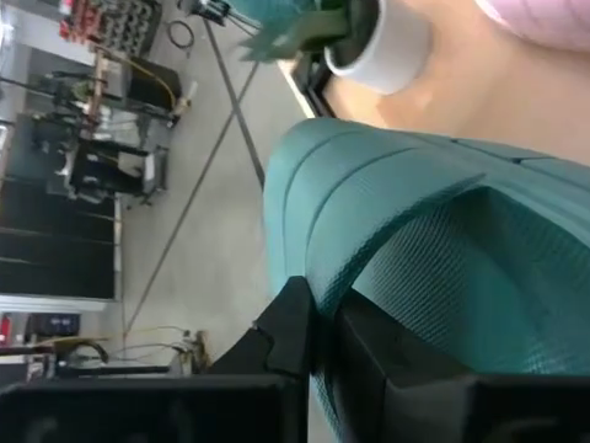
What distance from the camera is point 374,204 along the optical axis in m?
0.090

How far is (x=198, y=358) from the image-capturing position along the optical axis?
10.118 feet

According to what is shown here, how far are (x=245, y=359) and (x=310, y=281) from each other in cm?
3.9

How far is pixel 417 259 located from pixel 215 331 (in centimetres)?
294.8

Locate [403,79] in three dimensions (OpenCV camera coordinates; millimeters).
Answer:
(124, -162, 460)

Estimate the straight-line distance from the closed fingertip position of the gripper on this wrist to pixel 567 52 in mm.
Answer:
336

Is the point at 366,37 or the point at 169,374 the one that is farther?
the point at 169,374

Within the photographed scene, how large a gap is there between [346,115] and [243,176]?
2351mm

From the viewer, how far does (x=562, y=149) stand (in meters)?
0.316

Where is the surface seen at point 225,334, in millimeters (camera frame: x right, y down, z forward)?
(-490, 791, 2772)

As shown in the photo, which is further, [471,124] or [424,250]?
[471,124]

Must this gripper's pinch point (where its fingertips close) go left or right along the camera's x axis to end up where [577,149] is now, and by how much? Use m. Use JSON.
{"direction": "right", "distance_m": 0.207}

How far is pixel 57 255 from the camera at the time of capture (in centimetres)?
443.9

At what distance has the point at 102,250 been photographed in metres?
4.724

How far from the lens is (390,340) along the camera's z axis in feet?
0.230

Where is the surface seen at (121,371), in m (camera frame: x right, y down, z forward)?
(-1.320, 1.134, 2.940)

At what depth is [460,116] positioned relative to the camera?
397 millimetres

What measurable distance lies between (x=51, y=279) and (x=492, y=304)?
514.8 centimetres

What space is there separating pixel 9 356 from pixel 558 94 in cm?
317.5

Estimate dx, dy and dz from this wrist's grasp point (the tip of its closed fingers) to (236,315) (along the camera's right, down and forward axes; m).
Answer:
(-0.403, 0.616, 2.566)

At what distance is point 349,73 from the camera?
1.485ft

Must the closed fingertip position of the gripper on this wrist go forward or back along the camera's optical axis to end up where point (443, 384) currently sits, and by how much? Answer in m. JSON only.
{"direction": "back", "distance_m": 0.067}

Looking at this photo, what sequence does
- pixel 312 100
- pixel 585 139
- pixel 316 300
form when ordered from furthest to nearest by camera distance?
pixel 312 100 → pixel 585 139 → pixel 316 300

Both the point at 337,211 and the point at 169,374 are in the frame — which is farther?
the point at 169,374

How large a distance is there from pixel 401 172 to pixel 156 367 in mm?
3648

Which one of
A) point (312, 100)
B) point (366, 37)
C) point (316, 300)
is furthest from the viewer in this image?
point (312, 100)

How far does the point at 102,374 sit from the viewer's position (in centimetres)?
268.7
